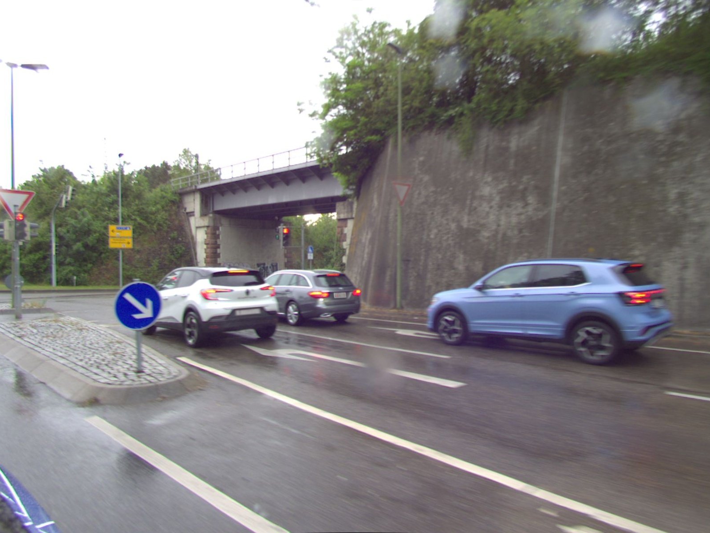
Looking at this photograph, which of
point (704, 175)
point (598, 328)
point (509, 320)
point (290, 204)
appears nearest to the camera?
point (598, 328)

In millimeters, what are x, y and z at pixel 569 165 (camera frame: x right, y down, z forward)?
(5262, -2407, 10771)

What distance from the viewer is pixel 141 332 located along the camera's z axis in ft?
34.0

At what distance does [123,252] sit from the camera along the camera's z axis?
37811 millimetres

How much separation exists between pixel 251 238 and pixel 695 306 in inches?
1498

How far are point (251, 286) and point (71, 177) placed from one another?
48.8 metres

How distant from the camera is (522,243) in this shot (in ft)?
37.1

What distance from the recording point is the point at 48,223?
3619 cm

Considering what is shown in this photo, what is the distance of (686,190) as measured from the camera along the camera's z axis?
891 centimetres

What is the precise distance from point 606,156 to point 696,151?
1.72 m

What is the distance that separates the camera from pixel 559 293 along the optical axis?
688cm

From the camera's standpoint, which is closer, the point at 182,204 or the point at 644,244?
the point at 644,244

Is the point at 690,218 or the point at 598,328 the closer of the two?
the point at 598,328

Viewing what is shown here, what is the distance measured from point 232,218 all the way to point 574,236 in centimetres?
3704

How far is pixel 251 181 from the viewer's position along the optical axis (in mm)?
34872

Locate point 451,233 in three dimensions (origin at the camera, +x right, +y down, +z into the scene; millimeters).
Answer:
(2844, -947, 12955)

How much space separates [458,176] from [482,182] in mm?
855

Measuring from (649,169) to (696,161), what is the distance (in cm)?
81

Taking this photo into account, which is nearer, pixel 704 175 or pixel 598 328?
pixel 598 328

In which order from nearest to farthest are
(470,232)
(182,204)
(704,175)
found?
(704,175) < (470,232) < (182,204)

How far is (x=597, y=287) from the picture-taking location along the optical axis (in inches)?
258

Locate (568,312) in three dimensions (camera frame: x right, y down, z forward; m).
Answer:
(3.27, 0.68, 6.75)

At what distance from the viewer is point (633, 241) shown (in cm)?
947
